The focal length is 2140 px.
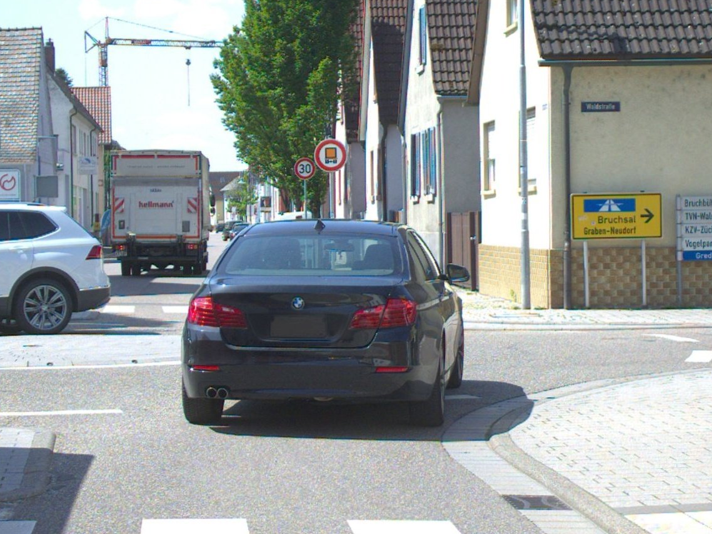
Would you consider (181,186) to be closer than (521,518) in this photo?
No

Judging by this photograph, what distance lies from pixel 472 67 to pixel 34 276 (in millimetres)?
21898

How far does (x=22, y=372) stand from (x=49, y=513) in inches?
360

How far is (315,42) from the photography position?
58.8 meters

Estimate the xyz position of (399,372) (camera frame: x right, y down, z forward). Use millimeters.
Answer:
(286, 694, 14249)

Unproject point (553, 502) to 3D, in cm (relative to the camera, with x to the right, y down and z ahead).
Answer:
(107, 126, 1157)

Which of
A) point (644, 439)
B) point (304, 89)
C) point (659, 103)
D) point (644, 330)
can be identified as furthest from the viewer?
point (304, 89)

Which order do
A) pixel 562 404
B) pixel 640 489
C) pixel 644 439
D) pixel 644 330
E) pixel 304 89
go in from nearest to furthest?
1. pixel 640 489
2. pixel 644 439
3. pixel 562 404
4. pixel 644 330
5. pixel 304 89

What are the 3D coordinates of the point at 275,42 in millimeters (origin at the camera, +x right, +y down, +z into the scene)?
(-2248, -6194, 59437)

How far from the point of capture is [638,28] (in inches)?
1286

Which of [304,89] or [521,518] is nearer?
[521,518]

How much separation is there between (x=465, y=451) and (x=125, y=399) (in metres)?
4.25

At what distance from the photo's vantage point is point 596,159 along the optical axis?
107ft

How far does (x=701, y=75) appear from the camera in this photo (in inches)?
1283

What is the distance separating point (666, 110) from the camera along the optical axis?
32603mm

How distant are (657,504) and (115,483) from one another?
119 inches

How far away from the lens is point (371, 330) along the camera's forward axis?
14.2 metres

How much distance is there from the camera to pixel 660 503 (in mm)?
11252

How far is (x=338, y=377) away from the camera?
1414cm

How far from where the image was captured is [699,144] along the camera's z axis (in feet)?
107

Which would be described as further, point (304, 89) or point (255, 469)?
point (304, 89)

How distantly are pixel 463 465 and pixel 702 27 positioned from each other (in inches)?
814

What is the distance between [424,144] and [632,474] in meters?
41.6
